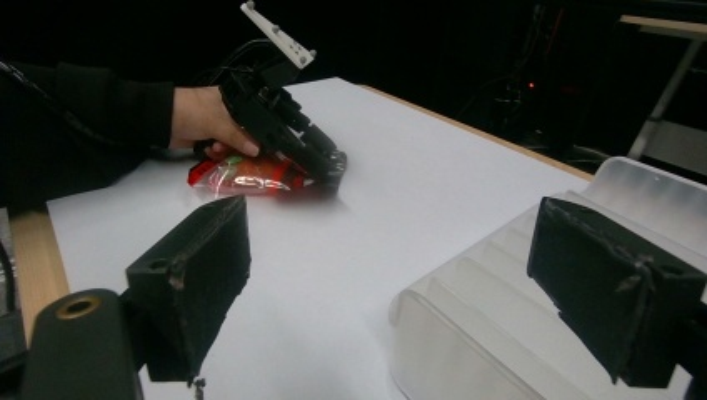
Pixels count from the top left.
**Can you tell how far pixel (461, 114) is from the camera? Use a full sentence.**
Seen from the camera, pixel (461, 114) lies at a depth of 66.6 inches.

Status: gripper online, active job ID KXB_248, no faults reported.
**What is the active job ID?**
KXB_248

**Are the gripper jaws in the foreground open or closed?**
Open

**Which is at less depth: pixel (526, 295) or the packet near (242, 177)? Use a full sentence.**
Of pixel (526, 295) and the packet near (242, 177), the lower depth value goes to pixel (526, 295).

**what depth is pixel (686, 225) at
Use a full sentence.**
In camera coordinates, pixel (686, 225) has a depth of 9.9 inches.

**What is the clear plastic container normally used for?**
Holding or storing things

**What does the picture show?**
A person's hand holds a black gripper device over a shiny red packet on a white tabletop, with a translucent plastic container on the right and dark gripper jaws in the foreground.

